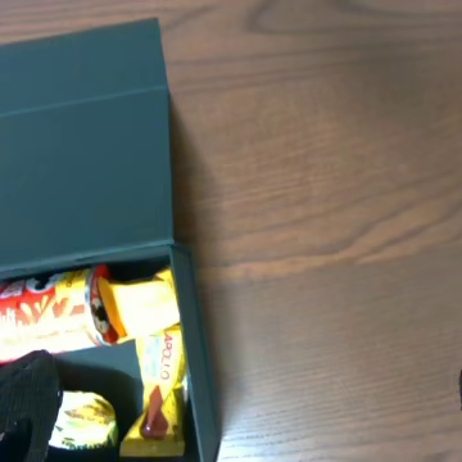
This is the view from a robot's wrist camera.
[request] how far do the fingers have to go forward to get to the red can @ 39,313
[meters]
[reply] Approx. 0.194 m.
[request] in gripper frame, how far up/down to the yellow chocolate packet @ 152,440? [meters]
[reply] Go 0.239 m down.
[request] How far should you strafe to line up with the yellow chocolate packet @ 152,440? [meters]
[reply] 0.087 m to the left, more or less.
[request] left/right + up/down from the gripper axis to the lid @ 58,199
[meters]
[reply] To center the lid @ 58,199 on the tool axis, the gripper moves 0.165 m to the left and 0.051 m down.
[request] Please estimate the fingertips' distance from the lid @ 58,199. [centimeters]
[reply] It's 30.8 cm.
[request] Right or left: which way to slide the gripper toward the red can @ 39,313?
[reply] Left, no doubt.
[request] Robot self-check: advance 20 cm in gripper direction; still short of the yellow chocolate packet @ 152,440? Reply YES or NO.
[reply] NO
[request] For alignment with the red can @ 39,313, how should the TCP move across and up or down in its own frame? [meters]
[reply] The gripper should go 0.169 m to the left and 0.124 m down.
